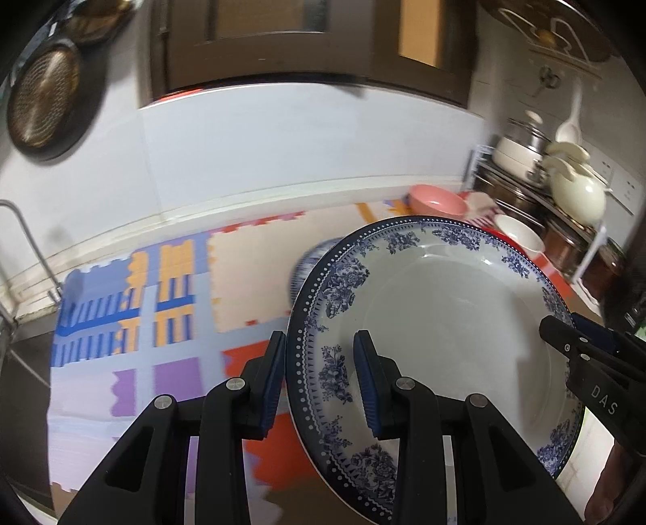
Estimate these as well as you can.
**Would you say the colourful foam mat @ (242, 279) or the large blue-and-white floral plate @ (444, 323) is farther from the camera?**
Farther: the colourful foam mat

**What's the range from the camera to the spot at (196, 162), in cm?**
32.8 cm or so.

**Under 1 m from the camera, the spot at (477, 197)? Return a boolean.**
True

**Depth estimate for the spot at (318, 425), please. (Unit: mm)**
About 91 mm from the camera.

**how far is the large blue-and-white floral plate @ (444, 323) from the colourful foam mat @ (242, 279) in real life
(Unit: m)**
Roughly 0.261 m.

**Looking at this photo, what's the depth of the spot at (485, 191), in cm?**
51.3 cm, roughly.

